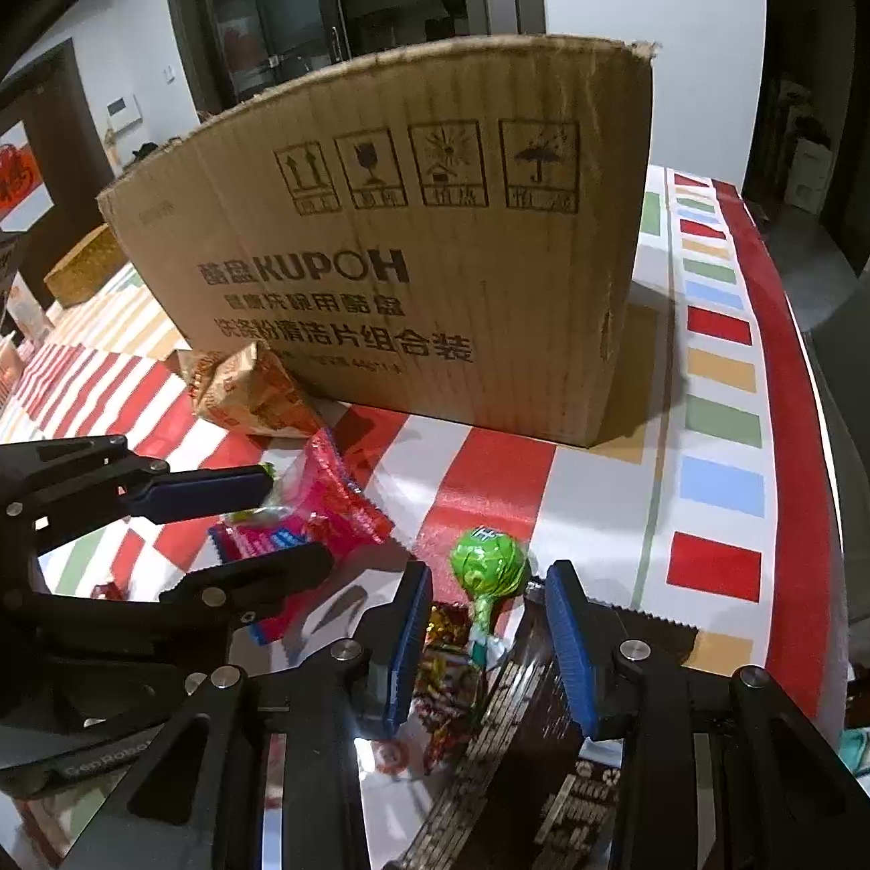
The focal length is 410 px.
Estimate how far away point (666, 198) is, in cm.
32.0
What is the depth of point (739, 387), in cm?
18.4
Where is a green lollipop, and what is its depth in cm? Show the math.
Location: (487, 560)
Opposite edges: (464, 588), (525, 564)
Size in pixels = sqrt((525 - 464)**2 + (588 - 564)**2) = 66 px
Actual size ~ 2.1 cm
Distance = focal length * actual size / size in pixels = 410 * 2.1 / 66 = 13.0 cm
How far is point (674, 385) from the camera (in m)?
0.19
